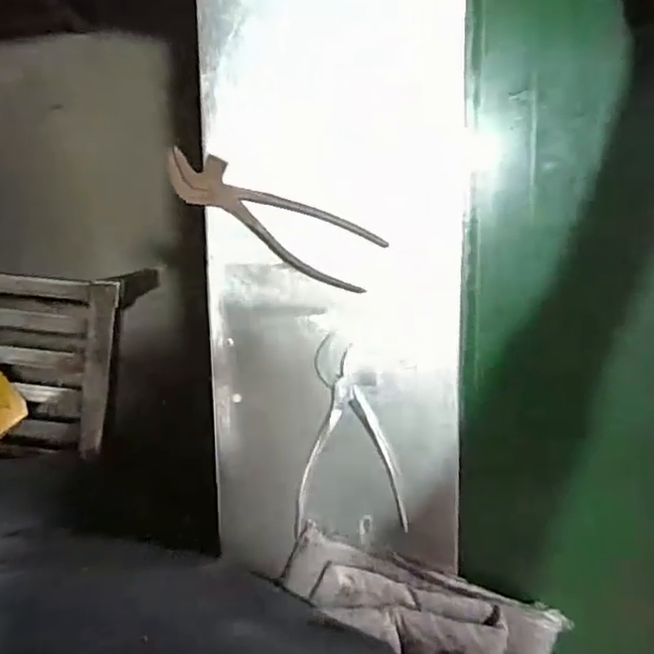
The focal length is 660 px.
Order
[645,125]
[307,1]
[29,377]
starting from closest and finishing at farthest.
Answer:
[307,1], [645,125], [29,377]

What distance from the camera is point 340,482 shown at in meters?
0.610

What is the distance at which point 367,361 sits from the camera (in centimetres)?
58.1

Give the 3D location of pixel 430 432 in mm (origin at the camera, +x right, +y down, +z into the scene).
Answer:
(92, 94, 588)

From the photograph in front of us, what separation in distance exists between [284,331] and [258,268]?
0.059 metres

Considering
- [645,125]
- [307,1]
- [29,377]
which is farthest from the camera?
[29,377]

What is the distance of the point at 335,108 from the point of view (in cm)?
57.0

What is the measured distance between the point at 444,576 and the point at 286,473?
0.559ft

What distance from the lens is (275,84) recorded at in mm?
563

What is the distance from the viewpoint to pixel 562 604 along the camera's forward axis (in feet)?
2.125

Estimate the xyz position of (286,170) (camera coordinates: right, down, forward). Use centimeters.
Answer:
(-3.5, -13.5, 56.9)

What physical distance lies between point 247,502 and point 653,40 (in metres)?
0.554

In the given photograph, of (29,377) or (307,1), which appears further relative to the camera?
(29,377)

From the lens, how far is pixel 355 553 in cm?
59.3

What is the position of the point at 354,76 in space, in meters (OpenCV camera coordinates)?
(0.023, -0.215, 0.567)

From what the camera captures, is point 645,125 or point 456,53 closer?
point 456,53

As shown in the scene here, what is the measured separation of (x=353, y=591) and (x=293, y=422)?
0.154 m

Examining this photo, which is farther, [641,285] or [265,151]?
[641,285]

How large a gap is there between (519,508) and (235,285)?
14.70 inches

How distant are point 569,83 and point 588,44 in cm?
4.1

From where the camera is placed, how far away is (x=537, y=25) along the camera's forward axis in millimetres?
593

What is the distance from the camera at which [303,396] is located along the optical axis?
59.0 centimetres

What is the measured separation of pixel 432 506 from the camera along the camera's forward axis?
59.3 centimetres
